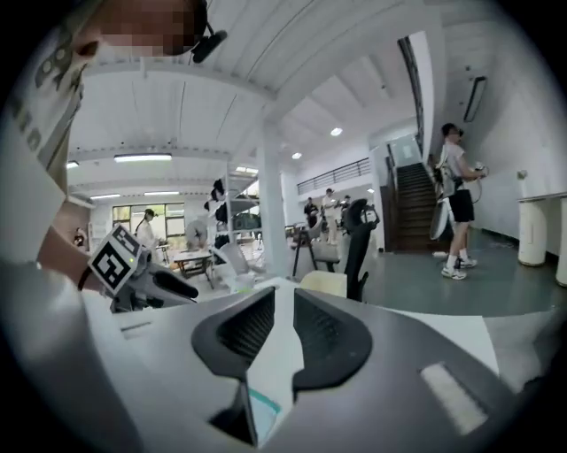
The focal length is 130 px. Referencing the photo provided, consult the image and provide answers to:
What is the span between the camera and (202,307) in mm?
61

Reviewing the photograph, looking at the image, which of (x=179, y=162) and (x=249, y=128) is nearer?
(x=249, y=128)

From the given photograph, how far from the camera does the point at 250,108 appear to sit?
1.641 metres

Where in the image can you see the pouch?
[262, 410]

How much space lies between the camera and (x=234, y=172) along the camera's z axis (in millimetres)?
1718

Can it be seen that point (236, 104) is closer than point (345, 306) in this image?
No

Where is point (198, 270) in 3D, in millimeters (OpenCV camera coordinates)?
(-1762, 971, 2312)

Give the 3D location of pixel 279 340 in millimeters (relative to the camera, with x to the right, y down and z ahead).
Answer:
(-17, 286, 259)

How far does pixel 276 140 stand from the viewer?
180.5 cm

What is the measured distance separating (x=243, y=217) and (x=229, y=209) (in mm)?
215

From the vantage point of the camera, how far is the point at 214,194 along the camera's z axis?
2115 millimetres

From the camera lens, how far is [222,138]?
88.41 inches

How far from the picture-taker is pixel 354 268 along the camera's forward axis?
62.4cm

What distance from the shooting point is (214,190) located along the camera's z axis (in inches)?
82.08

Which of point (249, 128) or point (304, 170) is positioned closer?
point (249, 128)

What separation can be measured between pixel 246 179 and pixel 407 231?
337.4cm

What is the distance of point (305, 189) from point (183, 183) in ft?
15.644

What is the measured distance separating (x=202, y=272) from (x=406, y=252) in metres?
3.991
